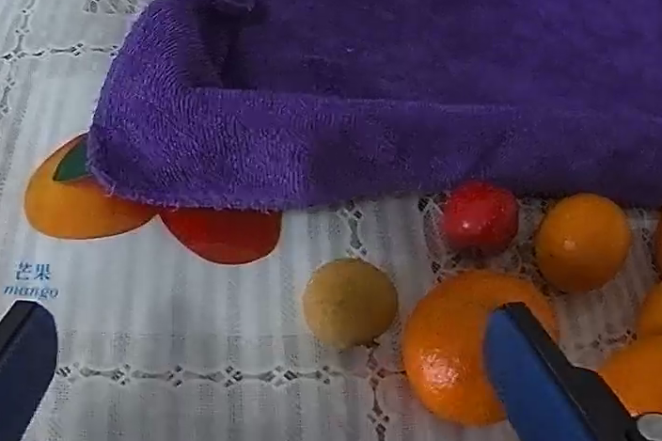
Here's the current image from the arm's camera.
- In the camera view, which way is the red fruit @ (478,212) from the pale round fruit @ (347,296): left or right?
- right
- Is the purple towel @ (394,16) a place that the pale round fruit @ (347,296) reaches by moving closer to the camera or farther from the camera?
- farther
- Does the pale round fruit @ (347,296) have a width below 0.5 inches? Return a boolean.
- false
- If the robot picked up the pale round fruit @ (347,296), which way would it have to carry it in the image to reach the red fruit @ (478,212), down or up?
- up
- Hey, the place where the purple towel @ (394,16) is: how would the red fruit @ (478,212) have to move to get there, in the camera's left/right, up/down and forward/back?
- 0.4 inches to the left; 2.9 inches up; 2.8 inches forward
